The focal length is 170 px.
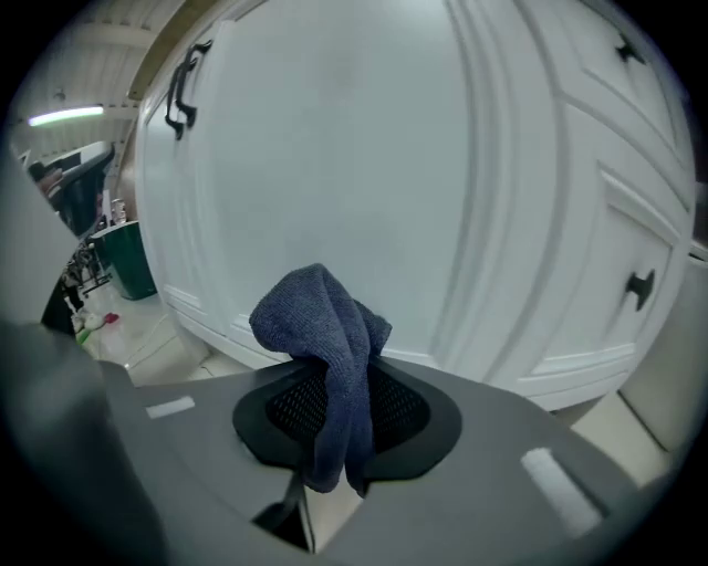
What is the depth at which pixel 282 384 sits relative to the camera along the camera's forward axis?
6.3cm

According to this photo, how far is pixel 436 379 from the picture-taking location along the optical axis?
2.64 inches

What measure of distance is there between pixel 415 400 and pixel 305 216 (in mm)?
190

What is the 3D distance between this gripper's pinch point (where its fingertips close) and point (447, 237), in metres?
0.15

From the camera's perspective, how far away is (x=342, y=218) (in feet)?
0.57

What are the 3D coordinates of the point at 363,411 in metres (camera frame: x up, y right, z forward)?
(-0.085, 0.006, 0.090)

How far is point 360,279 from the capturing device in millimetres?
191

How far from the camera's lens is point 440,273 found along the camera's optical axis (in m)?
0.17

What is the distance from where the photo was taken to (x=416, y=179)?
14.4 centimetres

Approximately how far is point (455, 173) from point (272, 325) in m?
0.20

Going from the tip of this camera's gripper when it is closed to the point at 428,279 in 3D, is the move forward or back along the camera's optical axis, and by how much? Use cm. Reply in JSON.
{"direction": "forward", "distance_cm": 6.7}

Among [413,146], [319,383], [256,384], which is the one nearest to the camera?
[256,384]

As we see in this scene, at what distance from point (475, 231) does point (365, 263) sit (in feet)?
0.40

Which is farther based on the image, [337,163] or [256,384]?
[337,163]

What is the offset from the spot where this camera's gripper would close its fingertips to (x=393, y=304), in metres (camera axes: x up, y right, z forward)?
(0.022, 0.053, 0.086)

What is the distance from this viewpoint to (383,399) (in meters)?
0.08

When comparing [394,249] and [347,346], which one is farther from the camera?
[394,249]

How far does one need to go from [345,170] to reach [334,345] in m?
0.16

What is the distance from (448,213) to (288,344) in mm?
178

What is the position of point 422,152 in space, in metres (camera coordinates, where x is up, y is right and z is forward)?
(0.124, 0.066, 0.134)

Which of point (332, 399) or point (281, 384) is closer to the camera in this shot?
point (281, 384)

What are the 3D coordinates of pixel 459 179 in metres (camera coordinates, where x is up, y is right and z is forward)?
(0.098, 0.104, 0.134)

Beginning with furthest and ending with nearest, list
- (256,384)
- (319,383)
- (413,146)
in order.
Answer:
(413,146) > (319,383) > (256,384)

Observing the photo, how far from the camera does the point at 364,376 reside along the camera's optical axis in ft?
0.30

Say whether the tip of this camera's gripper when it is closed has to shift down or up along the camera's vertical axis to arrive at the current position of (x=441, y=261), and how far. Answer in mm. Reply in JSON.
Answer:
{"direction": "up", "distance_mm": 71}

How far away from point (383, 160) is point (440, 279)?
0.451 feet

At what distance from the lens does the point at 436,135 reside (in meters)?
0.12
